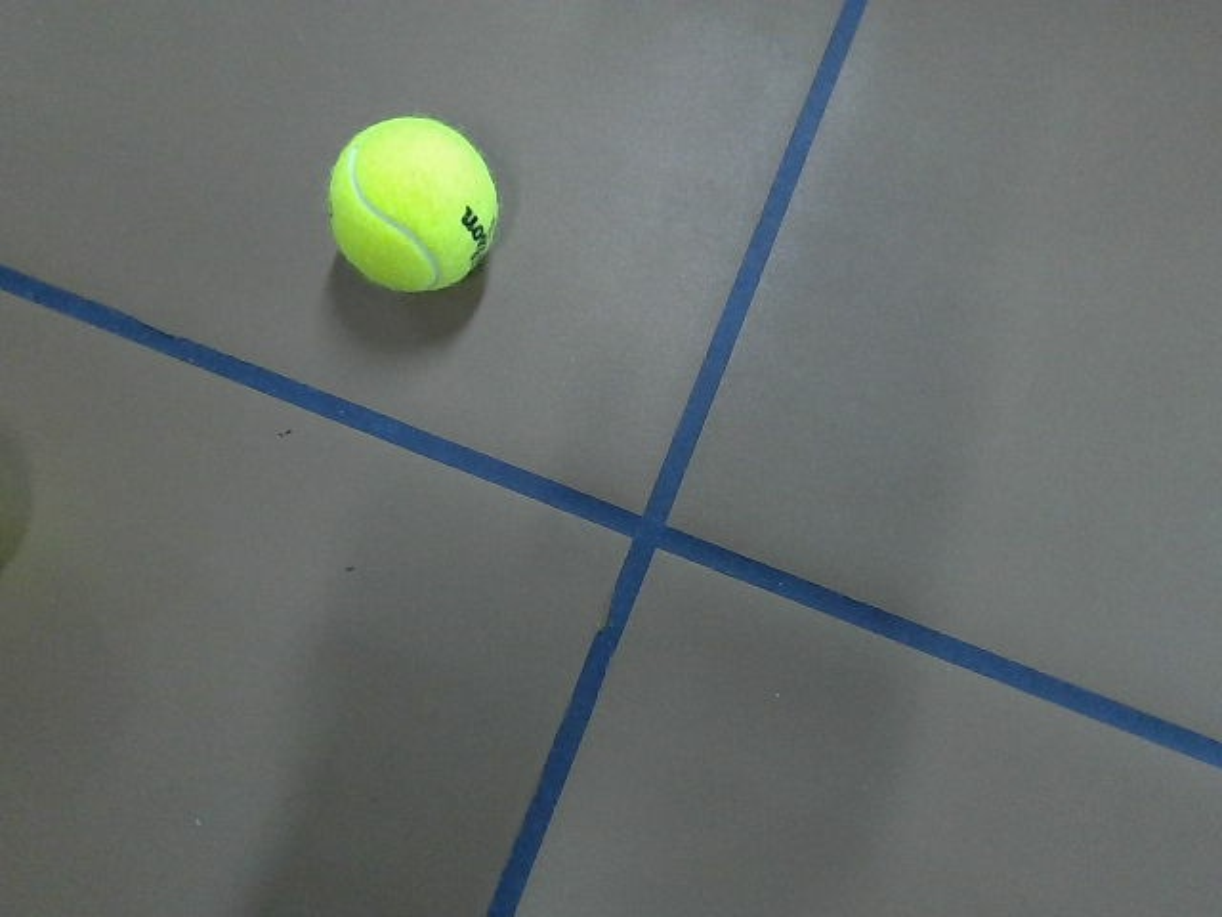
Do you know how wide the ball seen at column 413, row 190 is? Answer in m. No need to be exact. 0.06 m.
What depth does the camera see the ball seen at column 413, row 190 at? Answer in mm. 328 mm.
